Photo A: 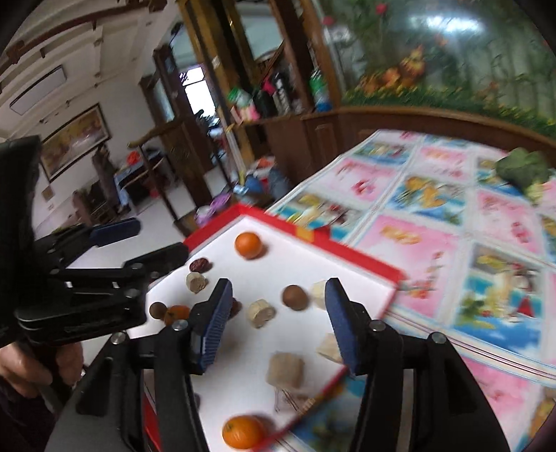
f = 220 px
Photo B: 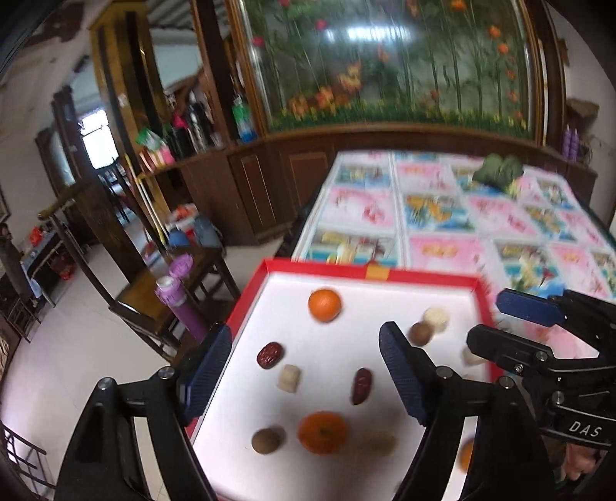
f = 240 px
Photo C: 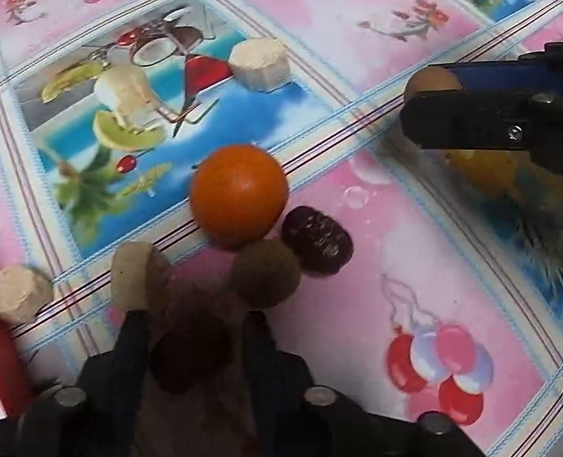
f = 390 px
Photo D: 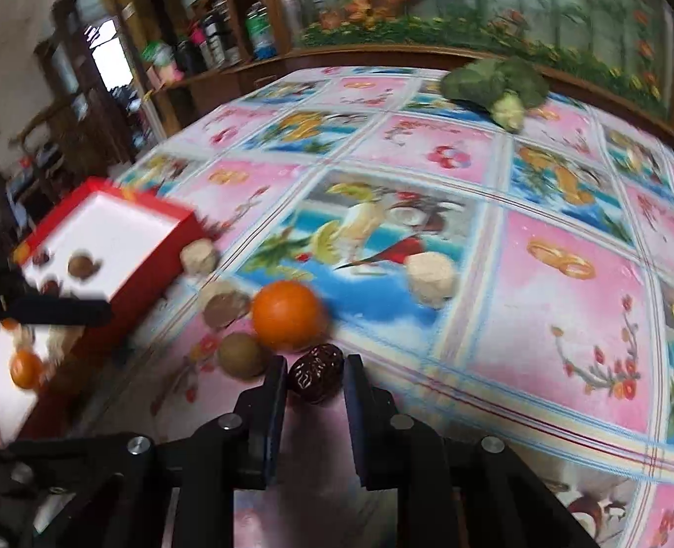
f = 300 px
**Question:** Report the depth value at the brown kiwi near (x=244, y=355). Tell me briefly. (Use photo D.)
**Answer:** Roughly 4.9 inches from the viewpoint.

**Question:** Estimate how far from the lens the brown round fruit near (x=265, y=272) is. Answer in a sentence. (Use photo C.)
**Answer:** The camera is 4.7 inches from the brown round fruit near (x=265, y=272).

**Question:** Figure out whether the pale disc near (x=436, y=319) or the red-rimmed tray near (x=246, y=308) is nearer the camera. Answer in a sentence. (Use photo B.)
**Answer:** I'd say the pale disc.

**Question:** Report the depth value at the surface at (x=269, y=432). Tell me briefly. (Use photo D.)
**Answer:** 2.9 inches or so.

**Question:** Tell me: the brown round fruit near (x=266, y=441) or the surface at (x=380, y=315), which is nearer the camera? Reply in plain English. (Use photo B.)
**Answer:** The brown round fruit near (x=266, y=441), by the look of it.

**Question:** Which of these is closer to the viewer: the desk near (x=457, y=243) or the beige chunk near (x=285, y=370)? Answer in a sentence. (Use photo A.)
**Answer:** The beige chunk is nearer the lens.

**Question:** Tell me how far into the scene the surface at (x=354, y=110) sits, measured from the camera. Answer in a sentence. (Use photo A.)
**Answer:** The camera is 46.3 inches from the surface at (x=354, y=110).

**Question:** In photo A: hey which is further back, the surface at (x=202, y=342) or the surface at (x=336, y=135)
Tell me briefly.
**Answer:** Probably the surface at (x=336, y=135).

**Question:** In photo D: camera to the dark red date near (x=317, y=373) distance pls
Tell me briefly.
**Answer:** Roughly 4.7 inches from the viewpoint.

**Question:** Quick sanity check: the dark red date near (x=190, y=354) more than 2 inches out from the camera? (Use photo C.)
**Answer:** Yes.

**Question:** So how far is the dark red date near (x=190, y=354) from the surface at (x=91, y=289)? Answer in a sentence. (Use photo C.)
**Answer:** The distance is about 1.9 inches.

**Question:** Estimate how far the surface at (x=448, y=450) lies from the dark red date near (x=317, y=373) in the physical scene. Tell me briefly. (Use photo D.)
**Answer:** roughly 2.5 inches

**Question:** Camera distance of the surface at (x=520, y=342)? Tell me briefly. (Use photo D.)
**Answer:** Somewhere near 5.0 inches.

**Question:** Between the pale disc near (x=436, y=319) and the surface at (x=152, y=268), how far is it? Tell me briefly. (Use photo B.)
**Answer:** Roughly 40.9 inches in a straight line.

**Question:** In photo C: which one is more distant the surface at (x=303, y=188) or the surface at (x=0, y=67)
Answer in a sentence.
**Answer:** The surface at (x=0, y=67) sits farther back.

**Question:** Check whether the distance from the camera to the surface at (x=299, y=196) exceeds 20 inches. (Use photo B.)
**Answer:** Yes.

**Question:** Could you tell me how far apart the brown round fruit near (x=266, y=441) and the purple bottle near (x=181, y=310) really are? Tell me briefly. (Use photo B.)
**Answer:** About 16.9 inches.

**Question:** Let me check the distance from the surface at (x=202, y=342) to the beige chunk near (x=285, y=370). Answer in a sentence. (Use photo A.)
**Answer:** It comes to 3.9 inches.

